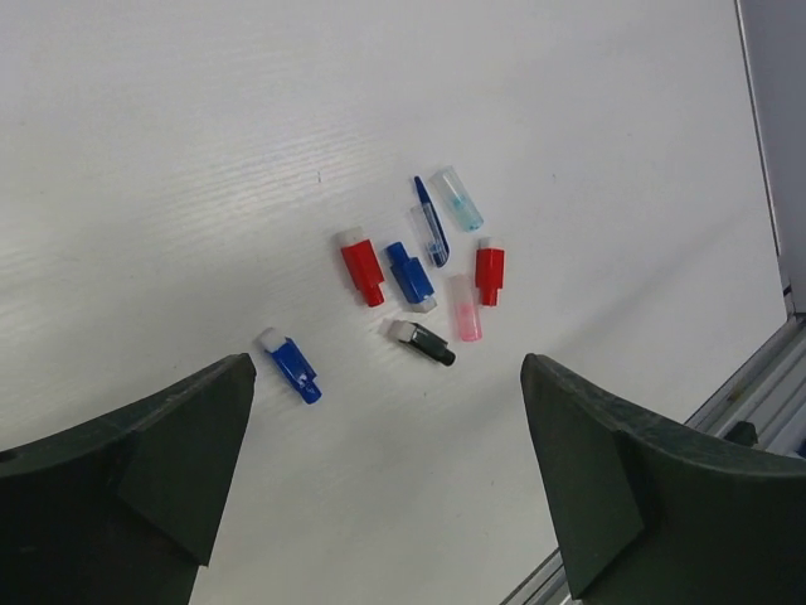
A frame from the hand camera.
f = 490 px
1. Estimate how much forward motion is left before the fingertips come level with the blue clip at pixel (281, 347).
Approx. 4.6 cm
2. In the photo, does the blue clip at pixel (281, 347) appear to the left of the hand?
Yes
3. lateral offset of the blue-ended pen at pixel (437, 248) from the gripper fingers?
2.3 cm right
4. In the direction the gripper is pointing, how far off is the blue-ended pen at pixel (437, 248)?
Approx. 11.5 cm
